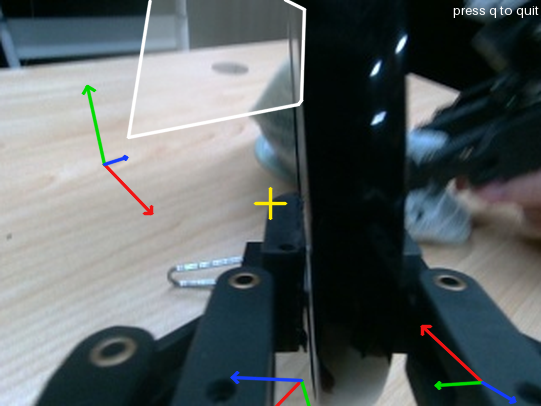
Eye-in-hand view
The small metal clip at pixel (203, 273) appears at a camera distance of twenty-one centimetres.
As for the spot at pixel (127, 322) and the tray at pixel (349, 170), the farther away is the spot at pixel (127, 322).
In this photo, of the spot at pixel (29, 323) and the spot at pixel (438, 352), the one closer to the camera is the spot at pixel (438, 352).
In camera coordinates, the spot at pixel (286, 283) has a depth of eight centimetres.
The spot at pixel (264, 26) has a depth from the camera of two hundred twelve centimetres.
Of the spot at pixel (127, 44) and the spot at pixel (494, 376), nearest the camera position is the spot at pixel (494, 376).
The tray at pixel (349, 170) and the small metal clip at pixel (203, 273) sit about seventeen centimetres from each other.
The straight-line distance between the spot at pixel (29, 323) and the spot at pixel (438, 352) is nineteen centimetres.
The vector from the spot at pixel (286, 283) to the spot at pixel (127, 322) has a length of thirteen centimetres.
